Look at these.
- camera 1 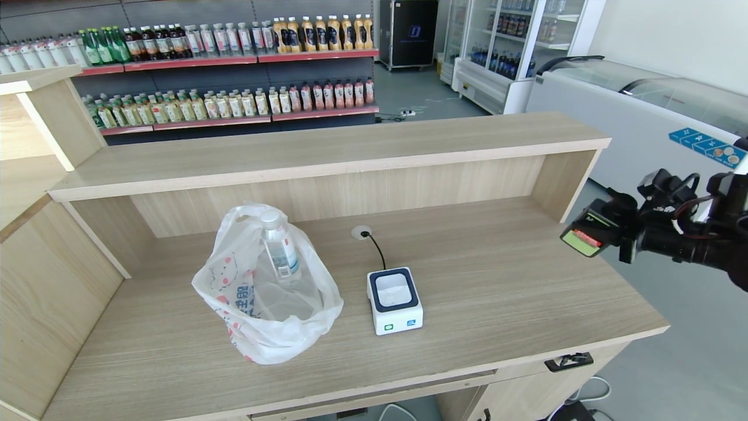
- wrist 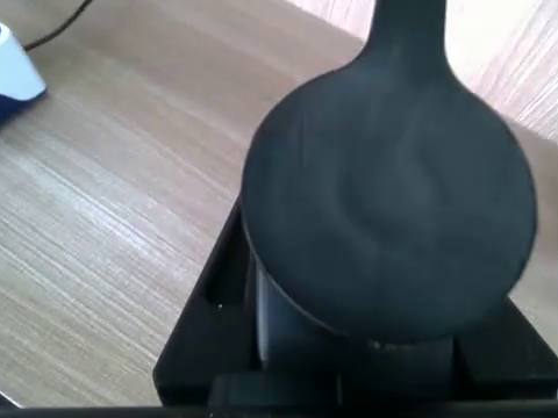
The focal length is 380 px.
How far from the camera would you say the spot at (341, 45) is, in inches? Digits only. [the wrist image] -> 19.0
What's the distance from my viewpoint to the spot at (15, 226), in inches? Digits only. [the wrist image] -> 12.3
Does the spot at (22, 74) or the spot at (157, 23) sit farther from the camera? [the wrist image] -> spot at (157, 23)
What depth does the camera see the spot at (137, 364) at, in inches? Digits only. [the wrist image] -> 11.1
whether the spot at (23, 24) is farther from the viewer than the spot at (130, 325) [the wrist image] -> yes
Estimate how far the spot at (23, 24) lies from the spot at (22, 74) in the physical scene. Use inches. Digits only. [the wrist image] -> 4.8
